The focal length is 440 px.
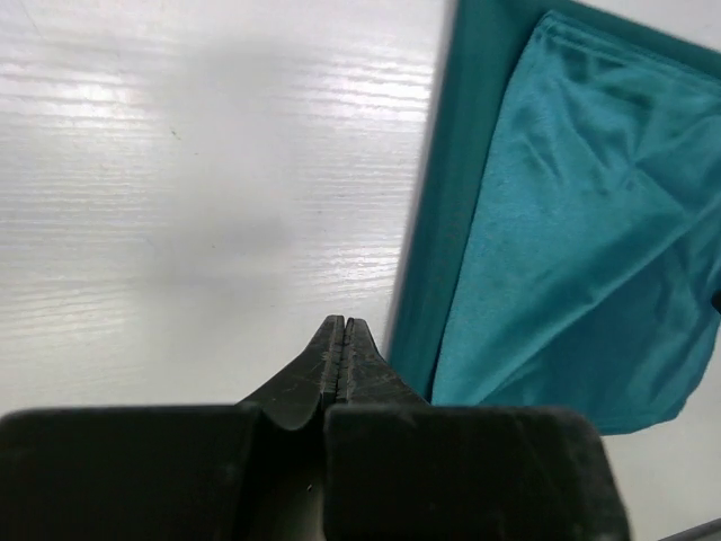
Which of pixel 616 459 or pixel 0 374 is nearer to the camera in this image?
pixel 0 374

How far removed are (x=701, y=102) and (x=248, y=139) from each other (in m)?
0.233

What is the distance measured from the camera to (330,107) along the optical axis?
172 millimetres

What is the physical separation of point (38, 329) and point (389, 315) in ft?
0.474

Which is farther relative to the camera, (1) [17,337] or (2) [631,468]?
(2) [631,468]

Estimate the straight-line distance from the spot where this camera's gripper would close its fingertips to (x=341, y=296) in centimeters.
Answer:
5.4

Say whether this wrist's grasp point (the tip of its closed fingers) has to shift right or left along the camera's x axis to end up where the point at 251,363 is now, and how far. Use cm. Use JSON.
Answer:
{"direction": "left", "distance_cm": 4.5}

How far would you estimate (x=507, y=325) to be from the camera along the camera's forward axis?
0.781ft

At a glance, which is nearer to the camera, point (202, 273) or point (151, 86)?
point (151, 86)

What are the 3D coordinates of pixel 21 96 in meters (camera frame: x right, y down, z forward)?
(-0.110, -0.058, 0.140)

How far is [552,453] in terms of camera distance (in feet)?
0.105

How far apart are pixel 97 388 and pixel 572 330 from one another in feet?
0.812

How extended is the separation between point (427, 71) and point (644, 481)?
1.176 feet

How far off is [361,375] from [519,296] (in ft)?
0.545

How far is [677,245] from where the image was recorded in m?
0.263

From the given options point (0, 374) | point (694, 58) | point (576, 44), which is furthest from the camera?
point (694, 58)

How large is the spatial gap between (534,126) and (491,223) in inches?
1.90

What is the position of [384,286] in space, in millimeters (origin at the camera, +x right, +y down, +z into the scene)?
(10, 5, 208)

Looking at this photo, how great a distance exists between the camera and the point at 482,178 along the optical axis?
20.4cm

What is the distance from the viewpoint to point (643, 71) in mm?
212

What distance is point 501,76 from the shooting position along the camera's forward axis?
0.625ft

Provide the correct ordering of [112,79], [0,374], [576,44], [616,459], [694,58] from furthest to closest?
1. [616,459]
2. [694,58]
3. [576,44]
4. [0,374]
5. [112,79]

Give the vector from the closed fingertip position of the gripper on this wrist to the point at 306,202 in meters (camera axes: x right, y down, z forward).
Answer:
(-0.018, -0.047, 0.033)

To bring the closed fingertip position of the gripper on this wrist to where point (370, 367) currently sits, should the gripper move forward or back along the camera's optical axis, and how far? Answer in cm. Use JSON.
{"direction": "back", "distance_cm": 5.3}

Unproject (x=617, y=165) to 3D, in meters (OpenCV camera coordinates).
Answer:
(0.133, -0.058, 0.228)

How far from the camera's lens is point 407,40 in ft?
0.568

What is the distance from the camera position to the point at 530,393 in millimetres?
266
